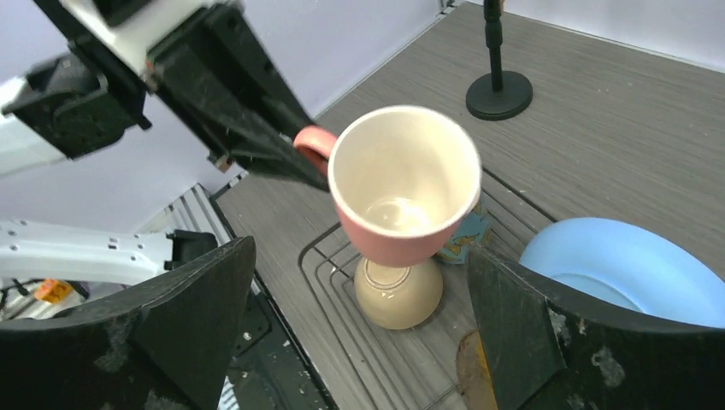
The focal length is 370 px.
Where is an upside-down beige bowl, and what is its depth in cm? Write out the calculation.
Position in the image: (402, 295)
Edge pixels: (355, 293), (442, 295)
Apparent span = √((442 - 355)² + (295 - 293)²) = 87 px
Actual span ≈ 10.8 cm
Depth = focal length · actual span / apparent span = 370 · 10.8 / 87 = 45.9 cm
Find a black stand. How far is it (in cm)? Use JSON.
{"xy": [498, 90], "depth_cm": 62.4}
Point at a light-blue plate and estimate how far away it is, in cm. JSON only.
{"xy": [633, 266], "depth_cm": 26.7}
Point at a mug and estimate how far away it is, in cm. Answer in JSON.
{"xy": [402, 184], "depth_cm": 24.7}
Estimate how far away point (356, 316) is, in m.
0.512
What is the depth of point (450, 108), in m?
0.668
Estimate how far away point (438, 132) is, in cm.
21.4
